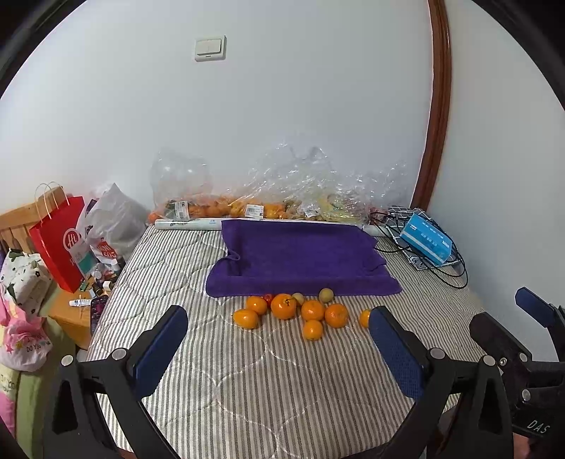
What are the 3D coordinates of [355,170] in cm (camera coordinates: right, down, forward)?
(26.0, -25.4, 68.2)

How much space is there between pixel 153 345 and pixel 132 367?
1.5 cm

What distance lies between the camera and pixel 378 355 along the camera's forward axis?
299 millimetres

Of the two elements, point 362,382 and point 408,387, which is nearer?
point 408,387

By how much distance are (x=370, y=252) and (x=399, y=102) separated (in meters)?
0.550

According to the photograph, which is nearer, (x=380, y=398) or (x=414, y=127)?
(x=380, y=398)

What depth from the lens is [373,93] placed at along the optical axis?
52.9 centimetres

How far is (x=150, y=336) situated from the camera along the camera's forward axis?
0.074 metres

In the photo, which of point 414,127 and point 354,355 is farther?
point 414,127

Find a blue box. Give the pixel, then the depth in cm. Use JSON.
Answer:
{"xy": [427, 244], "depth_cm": 49.6}

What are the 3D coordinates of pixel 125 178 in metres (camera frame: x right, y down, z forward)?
(-0.525, -0.227, 0.578)

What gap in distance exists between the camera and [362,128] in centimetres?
59.8

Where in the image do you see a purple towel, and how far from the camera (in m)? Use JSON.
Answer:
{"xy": [300, 261], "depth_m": 0.481}

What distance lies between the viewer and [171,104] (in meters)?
0.483

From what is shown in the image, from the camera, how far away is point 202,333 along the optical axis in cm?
32.1

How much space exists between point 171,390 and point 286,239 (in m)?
0.425

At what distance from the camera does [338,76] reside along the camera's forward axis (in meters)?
0.495

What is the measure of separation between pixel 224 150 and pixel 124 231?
0.400 meters

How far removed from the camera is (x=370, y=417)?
212 millimetres

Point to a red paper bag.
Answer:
(60, 240)
